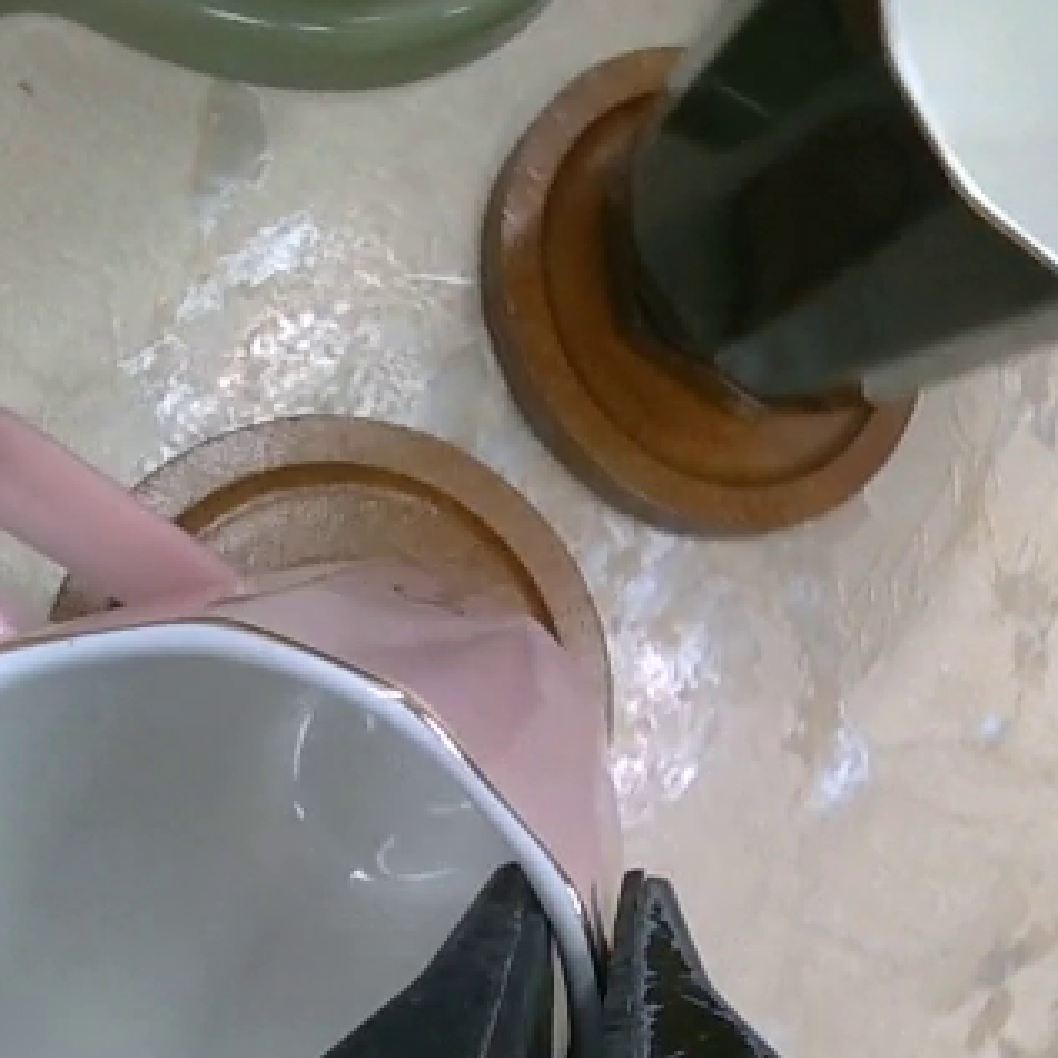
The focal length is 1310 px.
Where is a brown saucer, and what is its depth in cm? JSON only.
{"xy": [288, 492], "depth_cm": 24.6}
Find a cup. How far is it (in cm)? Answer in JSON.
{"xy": [962, 191], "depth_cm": 17.8}
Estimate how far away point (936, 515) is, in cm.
32.8
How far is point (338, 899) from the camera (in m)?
0.182
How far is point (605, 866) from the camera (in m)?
0.146
